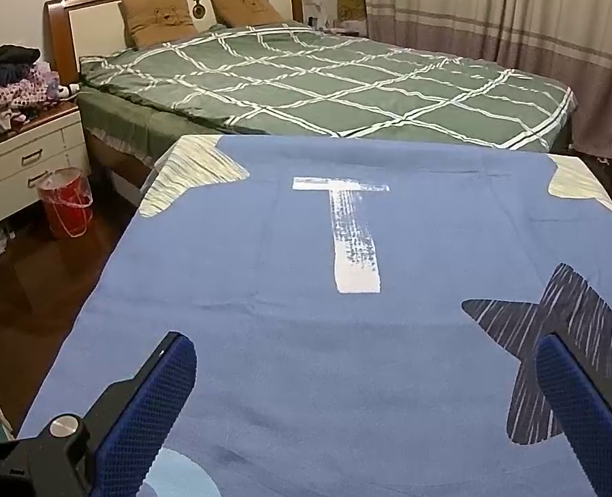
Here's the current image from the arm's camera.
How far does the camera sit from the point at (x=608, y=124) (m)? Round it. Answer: 2.27
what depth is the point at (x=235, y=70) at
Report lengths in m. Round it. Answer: 1.83
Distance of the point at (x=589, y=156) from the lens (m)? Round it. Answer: 2.45
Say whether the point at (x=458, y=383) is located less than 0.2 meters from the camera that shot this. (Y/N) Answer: N
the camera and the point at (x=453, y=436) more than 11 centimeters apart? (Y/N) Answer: Y
